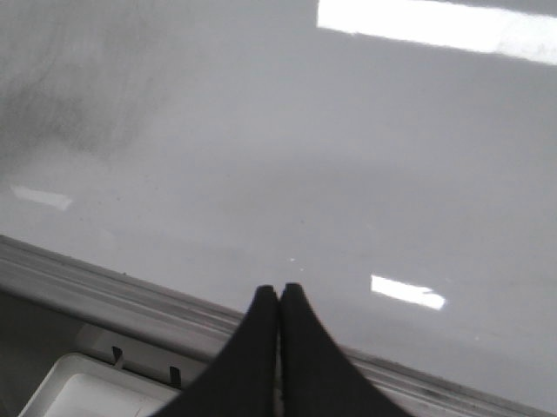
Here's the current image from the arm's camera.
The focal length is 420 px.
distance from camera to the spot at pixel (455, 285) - 6.3 in
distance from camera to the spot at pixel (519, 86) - 6.3 in
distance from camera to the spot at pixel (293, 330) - 3.4 in
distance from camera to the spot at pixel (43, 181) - 7.3 in
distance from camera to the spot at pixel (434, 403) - 6.0 in
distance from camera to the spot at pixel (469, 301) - 6.3 in
